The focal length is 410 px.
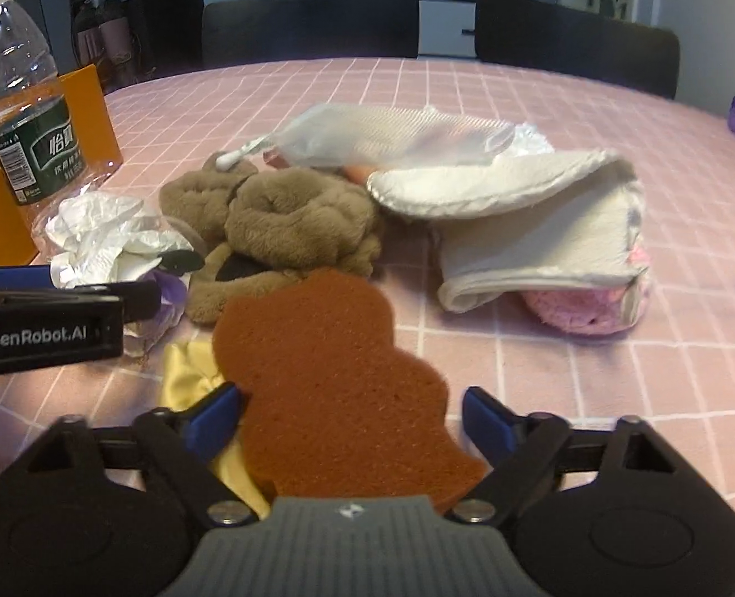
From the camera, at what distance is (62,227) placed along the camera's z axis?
18.8 centimetres

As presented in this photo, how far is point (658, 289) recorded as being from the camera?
218 millimetres

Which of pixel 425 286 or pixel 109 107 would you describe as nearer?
pixel 425 286

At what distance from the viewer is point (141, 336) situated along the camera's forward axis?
7.26 inches

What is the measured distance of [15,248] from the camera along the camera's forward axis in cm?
24.0

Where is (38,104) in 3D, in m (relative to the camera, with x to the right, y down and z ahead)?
(-0.199, -0.118, 0.173)

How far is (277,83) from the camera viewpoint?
0.52m

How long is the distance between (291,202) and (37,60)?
0.634ft

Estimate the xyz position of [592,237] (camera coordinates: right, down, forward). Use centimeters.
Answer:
(9.9, -2.6, 16.3)

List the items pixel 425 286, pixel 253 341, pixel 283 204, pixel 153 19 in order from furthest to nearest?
pixel 153 19 → pixel 425 286 → pixel 283 204 → pixel 253 341

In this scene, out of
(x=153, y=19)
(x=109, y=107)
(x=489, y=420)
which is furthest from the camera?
(x=153, y=19)

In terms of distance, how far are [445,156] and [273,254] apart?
0.10 m

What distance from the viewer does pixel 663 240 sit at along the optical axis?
0.25 meters

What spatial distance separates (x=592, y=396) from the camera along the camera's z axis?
172mm

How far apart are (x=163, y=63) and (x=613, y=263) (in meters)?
3.24

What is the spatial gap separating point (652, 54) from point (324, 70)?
0.58 m

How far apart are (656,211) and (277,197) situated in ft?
0.97

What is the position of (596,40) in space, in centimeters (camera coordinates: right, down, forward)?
(40.6, -44.8, 54.5)

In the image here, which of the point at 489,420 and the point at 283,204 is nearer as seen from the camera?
the point at 489,420

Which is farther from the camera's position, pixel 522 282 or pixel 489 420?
pixel 522 282

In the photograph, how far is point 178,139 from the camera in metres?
0.40

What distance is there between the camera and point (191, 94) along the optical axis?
524 mm

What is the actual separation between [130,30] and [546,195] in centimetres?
313.9
